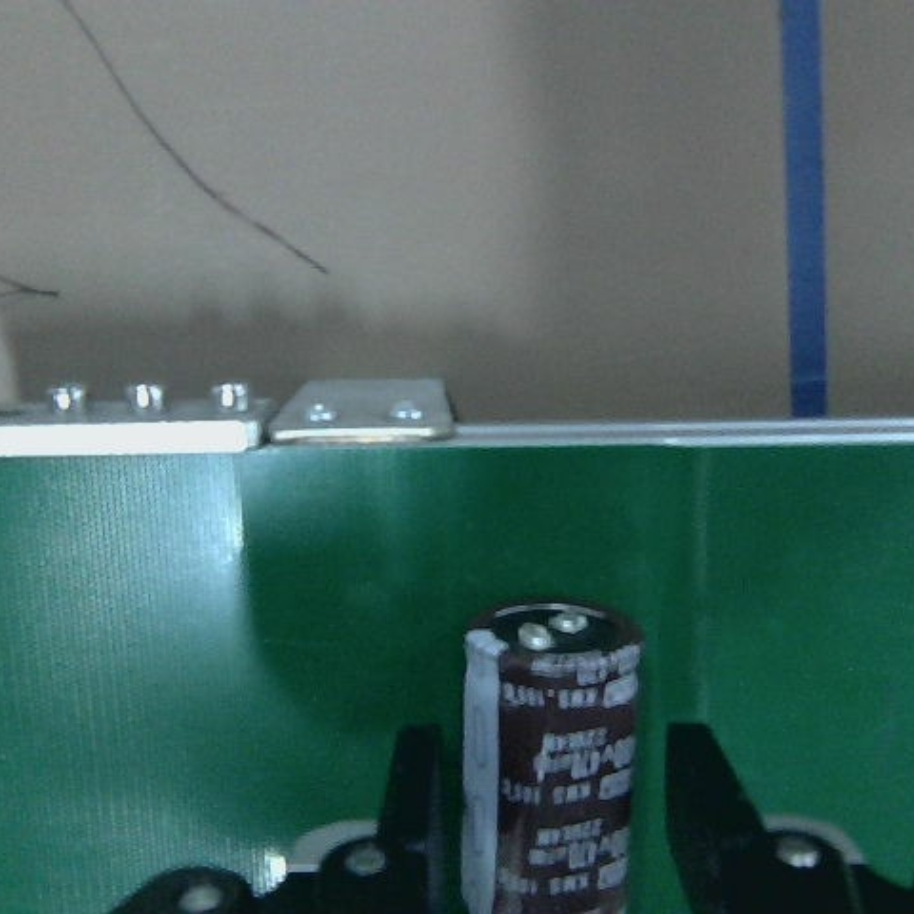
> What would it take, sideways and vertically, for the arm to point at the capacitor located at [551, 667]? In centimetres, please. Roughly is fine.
Left by 0 cm, up by 3 cm
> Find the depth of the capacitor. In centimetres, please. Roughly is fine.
Approx. 13 cm
